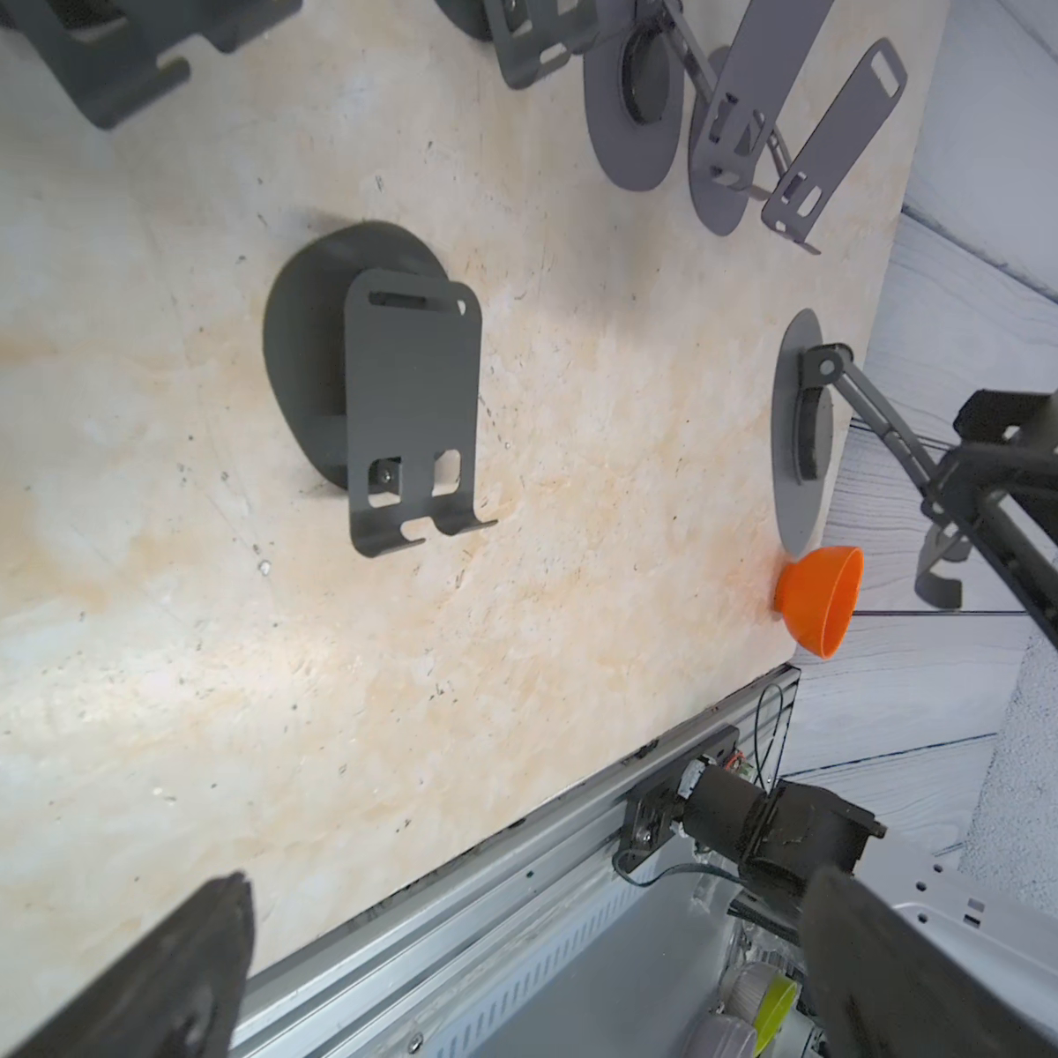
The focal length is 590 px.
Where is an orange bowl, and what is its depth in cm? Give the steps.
Pixel: (820, 582)
Endpoints: (803, 646), (827, 548)
Apparent size = √((827 - 803)² + (646 - 548)²) = 101 px
True size ≈ 9.5 cm
Distance from the camera = focal length × true size / apparent size = 590 × 9.5 / 101 = 55.5 cm
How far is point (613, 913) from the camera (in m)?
0.481
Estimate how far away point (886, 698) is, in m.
0.697
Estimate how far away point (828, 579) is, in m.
0.572
